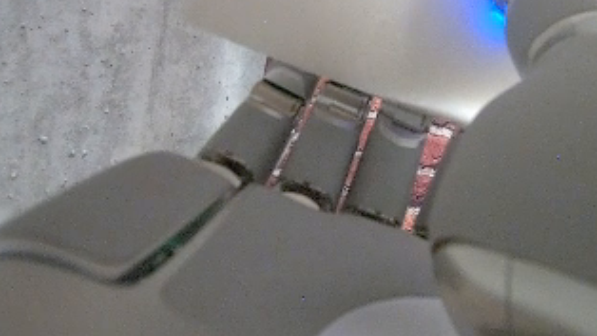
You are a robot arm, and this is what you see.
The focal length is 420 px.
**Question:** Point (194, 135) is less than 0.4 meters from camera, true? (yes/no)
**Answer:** No

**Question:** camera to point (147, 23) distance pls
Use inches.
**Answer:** Approximately 24.8 inches

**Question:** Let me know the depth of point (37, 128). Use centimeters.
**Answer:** Approximately 54.1 centimeters

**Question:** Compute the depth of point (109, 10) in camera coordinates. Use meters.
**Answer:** Approximately 0.572 meters

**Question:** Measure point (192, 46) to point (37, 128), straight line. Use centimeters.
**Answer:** Approximately 25.5 centimeters

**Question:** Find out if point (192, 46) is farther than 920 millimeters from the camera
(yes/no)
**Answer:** No

